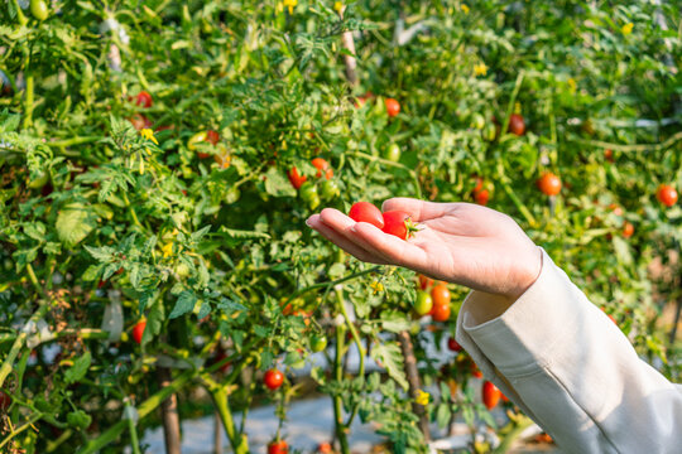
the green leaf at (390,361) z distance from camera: 71 cm
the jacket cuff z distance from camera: 52 cm
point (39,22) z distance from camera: 65 cm
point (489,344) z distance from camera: 53 cm
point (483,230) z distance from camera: 54 cm
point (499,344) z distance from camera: 53 cm
